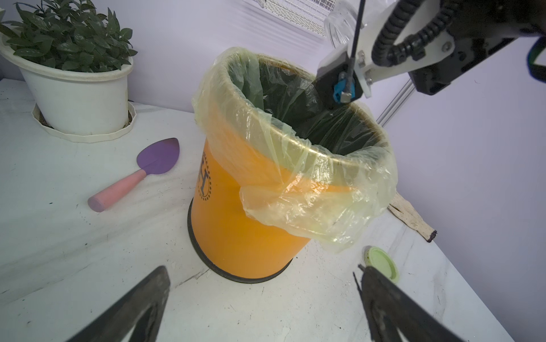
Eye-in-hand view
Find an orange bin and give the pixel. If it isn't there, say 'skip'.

(x=236, y=216)

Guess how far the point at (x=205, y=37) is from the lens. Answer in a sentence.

I'd say 488 millimeters.

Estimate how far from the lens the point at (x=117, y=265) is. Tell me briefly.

Roughly 273 millimeters.

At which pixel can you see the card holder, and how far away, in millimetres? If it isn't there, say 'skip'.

skip

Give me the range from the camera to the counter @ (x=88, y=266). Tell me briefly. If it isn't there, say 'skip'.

Close to 260 millimeters.

